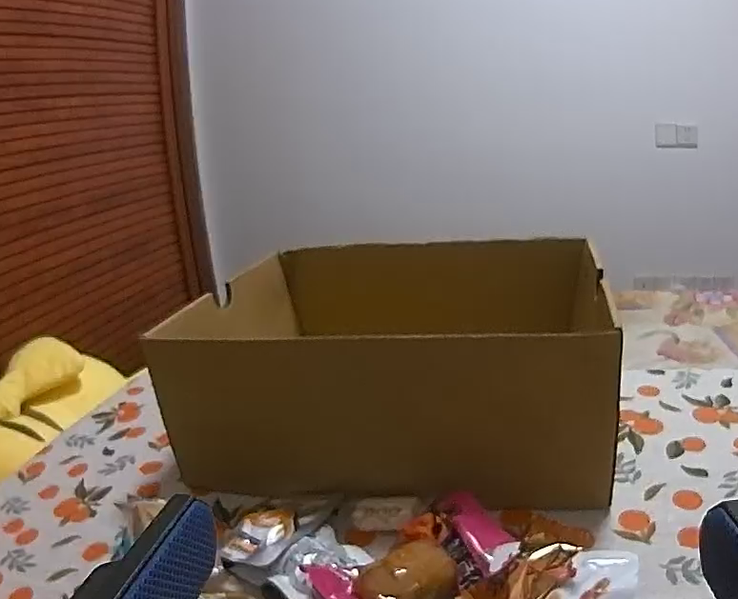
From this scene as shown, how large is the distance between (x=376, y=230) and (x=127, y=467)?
1.96m

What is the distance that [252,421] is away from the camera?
0.37 metres

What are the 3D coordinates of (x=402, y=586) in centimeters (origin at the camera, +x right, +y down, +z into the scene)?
(1.3, 13.6, 25.7)

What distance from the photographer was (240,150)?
240.0 cm

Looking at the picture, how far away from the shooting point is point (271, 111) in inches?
91.19

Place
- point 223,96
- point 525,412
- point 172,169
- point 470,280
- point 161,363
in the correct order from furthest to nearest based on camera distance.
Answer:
point 223,96, point 172,169, point 470,280, point 161,363, point 525,412

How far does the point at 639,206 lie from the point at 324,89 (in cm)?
130.5

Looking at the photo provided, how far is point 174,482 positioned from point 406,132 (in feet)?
6.42

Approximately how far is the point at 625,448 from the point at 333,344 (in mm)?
228

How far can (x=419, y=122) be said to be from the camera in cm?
217.0

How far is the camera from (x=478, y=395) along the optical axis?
1.047 feet

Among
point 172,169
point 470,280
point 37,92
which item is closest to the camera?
point 470,280

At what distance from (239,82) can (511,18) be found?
1122 mm

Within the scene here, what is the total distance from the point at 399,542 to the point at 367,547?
0.02 m

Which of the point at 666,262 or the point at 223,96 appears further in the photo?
the point at 223,96

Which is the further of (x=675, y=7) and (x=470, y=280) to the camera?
(x=675, y=7)

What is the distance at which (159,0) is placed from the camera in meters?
1.27

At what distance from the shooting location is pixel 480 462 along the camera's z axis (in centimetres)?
33.5

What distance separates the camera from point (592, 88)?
6.405ft

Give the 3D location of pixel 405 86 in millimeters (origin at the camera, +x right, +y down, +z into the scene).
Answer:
(122, -816, 2141)

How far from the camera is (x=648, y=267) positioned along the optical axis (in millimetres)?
2094

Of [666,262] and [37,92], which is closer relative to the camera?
[37,92]

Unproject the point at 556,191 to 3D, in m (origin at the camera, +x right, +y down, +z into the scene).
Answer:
(0.696, -0.413, 2.109)
